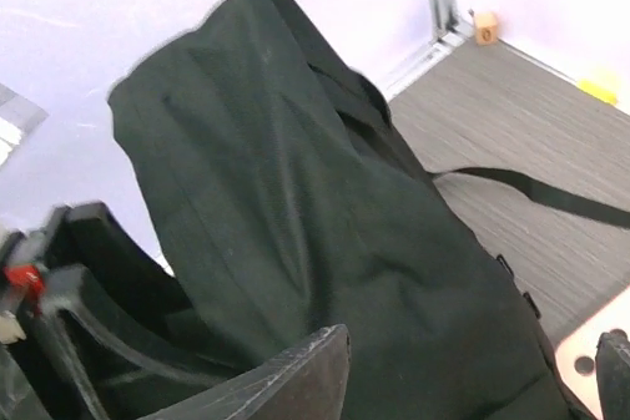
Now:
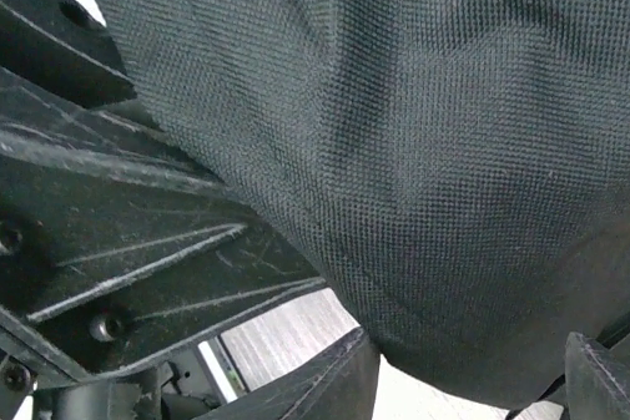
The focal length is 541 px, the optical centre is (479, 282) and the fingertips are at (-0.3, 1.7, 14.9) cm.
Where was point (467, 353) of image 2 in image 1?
out of view
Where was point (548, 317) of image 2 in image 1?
[424, 414]
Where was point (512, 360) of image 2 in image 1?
out of view
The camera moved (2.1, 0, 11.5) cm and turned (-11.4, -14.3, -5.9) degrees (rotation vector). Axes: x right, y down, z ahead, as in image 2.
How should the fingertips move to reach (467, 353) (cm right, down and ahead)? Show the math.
Match in image 1: out of view, so can't triangulate
Depth by eye ≈ 14.6 cm
Right of the camera = (x - centre x) × depth / focal length = (467 - 479) × 14.6 / 541 = -0.3 cm
Down from the camera = (y - centre y) × depth / focal length = (353 - 282) × 14.6 / 541 = 1.9 cm
Offset = (right, down, depth) - fingertips = (-0.3, 1.9, 14.6) - (-0.3, 1.7, 14.9) = (0.0, 0.2, -0.3) cm
Between the fingers? yes
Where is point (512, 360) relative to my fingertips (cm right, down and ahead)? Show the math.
Match in image 1: out of view, so can't triangulate
Depth by eye ≈ 16.1 cm
Right of the camera = (x - centre x) × depth / focal length = (512 - 479) × 16.1 / 541 = 1.0 cm
Down from the camera = (y - centre y) × depth / focal length = (360 - 282) × 16.1 / 541 = 2.3 cm
Offset = (right, down, depth) - fingertips = (1.0, 2.3, 16.1) - (-0.3, 1.7, 14.9) = (1.3, 0.6, 1.2) cm
Between the fingers? maybe
